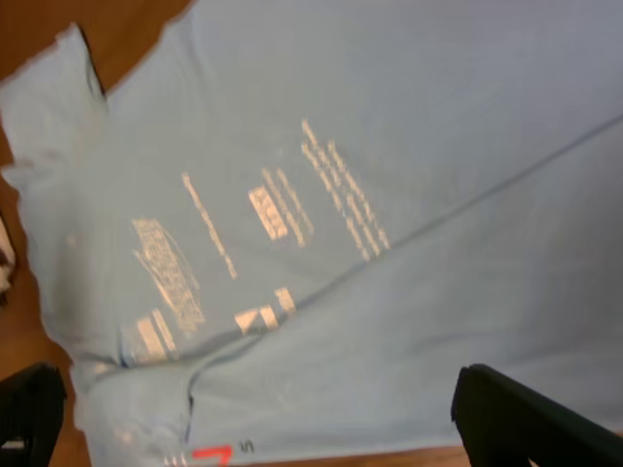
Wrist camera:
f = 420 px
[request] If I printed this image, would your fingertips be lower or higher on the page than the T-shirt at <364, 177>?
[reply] Lower.
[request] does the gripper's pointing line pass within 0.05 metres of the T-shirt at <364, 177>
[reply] No.
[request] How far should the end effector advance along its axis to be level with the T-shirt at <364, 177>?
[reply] 8 inches.
